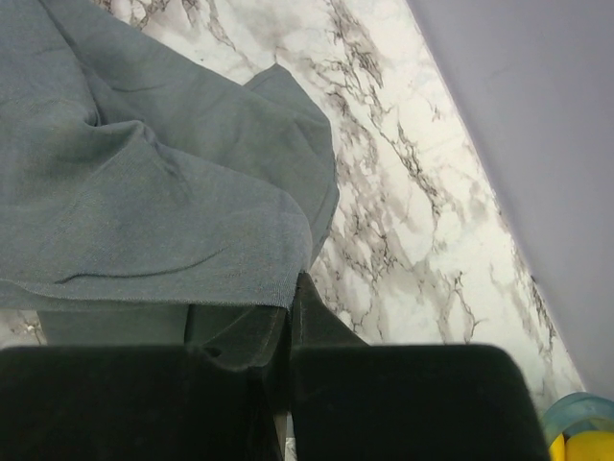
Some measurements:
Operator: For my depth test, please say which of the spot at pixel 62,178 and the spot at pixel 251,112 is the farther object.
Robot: The spot at pixel 251,112.
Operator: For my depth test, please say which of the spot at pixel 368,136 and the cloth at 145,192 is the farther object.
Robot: The spot at pixel 368,136.
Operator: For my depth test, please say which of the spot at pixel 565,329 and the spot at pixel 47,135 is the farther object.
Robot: The spot at pixel 565,329.
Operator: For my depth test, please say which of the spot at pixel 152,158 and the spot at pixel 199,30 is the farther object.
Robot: The spot at pixel 199,30.
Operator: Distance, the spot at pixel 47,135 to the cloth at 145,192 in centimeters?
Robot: Approx. 5.5 centimeters.
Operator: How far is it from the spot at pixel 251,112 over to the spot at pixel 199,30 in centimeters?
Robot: Approx. 10.5 centimeters.
